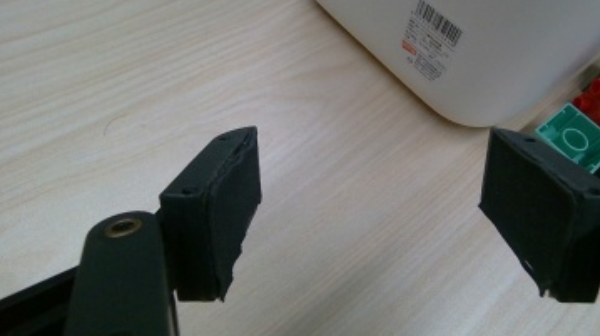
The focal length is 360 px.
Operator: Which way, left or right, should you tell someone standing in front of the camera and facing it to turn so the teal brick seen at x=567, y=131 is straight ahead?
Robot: Left.
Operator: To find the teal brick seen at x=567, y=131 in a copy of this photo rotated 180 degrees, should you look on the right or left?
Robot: Left.
